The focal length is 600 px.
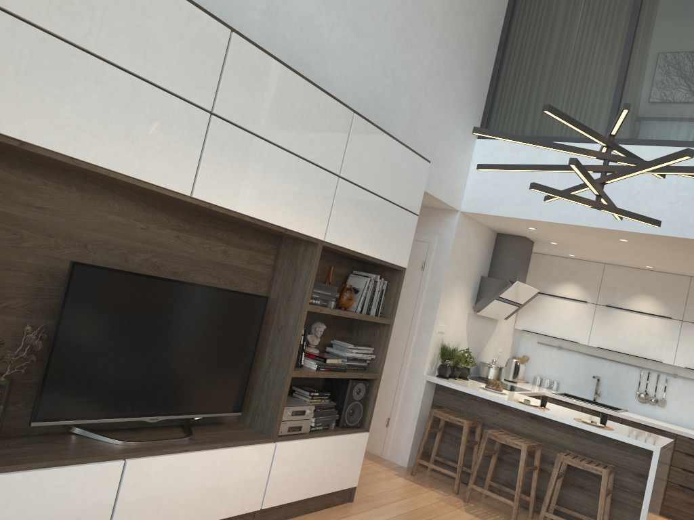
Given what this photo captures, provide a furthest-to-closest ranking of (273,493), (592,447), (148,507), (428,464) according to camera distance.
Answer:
(428,464)
(592,447)
(273,493)
(148,507)

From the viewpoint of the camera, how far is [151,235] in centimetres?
293

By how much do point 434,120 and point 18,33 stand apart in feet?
11.4

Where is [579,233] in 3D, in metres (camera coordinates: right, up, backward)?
(2.05, 0.24, -5.30)

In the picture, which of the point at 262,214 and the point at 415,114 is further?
the point at 415,114

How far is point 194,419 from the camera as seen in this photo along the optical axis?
3291 millimetres

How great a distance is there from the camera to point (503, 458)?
5.20 meters

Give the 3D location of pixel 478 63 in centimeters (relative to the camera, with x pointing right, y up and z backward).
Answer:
(118, 177, -542)

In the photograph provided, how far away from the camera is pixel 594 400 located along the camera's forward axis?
267 inches

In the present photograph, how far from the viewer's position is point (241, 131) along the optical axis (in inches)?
112

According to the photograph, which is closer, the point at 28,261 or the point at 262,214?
the point at 28,261

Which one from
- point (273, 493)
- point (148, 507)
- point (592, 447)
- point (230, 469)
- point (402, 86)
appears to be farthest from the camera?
point (592, 447)

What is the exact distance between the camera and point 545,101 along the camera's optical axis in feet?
17.6

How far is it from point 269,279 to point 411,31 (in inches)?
87.5

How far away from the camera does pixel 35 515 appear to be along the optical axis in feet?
7.62

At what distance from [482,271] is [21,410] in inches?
182

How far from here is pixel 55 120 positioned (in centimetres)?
215

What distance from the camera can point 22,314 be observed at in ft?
8.18

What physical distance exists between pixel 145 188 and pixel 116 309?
58 cm

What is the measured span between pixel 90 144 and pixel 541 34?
14.9 ft

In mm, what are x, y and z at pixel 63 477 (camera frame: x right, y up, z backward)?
(-1128, -864, -2391)

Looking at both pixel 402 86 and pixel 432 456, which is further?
pixel 432 456

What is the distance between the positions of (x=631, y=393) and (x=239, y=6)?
585 centimetres
